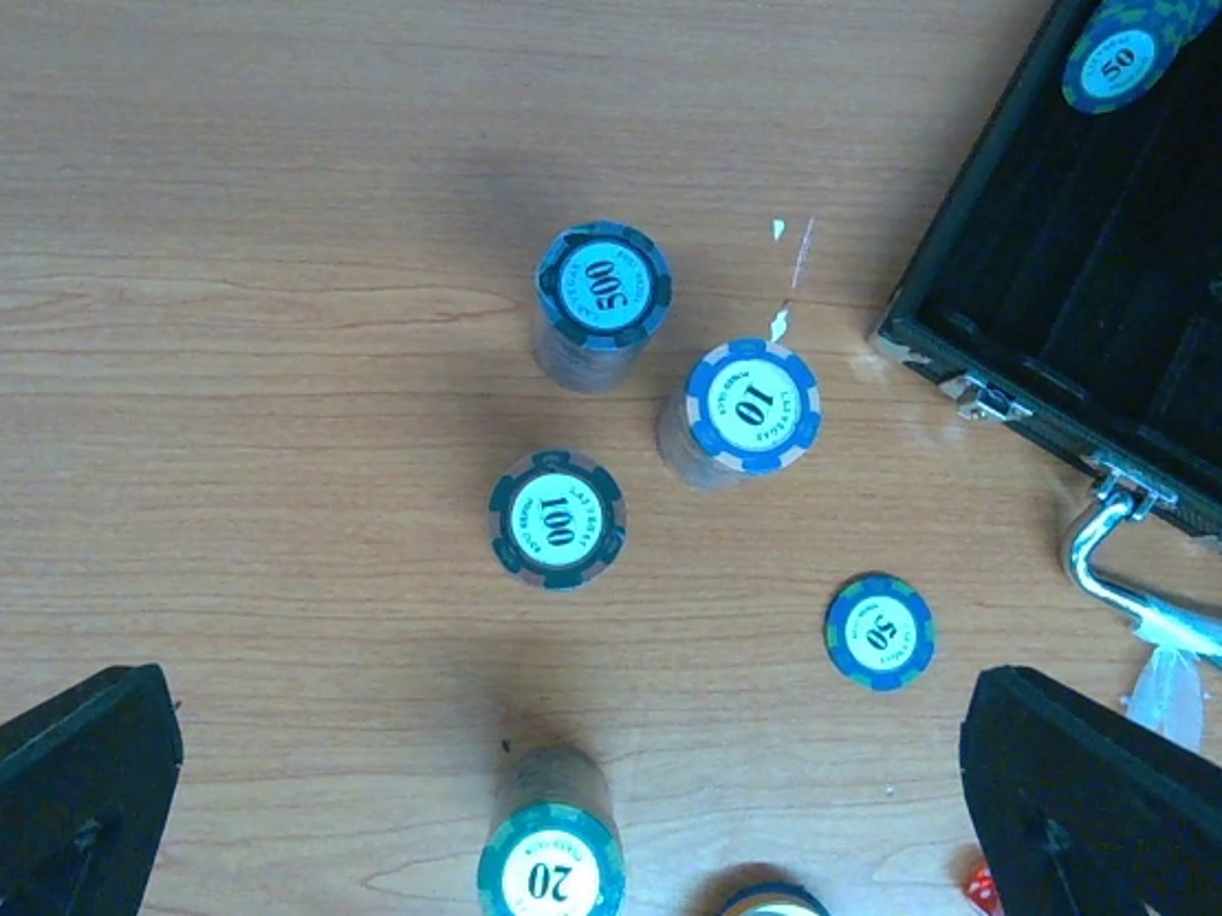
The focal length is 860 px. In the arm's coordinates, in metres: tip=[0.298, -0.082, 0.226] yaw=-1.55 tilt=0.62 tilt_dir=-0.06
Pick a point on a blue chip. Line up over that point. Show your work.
Blue chip: at (877, 630)
Spot straight below the gripper: (534, 615)
Offset right in the image ≈ 0.123 m
Offset up in the image ≈ -0.006 m
Image right, in the arm's axes = (cos(yaw), sin(yaw)) = (cos(-1.55), sin(-1.55)) = (0.021, -1.000)
Image up, in the arm's axes = (-sin(yaw), cos(yaw)) = (1.000, 0.021)
Move = offset right × image right + offset up × image up = 0.123 × (0.021, -1.000) + (-0.006) × (1.000, 0.021) = (-0.003, -0.123) m
Target = tip + move = (0.298, -0.082) + (-0.003, -0.123) = (0.295, -0.205) m
Length of the move = √((-0.003)² + (-0.123)²) = 0.123 m
Already lined up (within 0.02 m)? 0.123 ≥ 0.02, so no
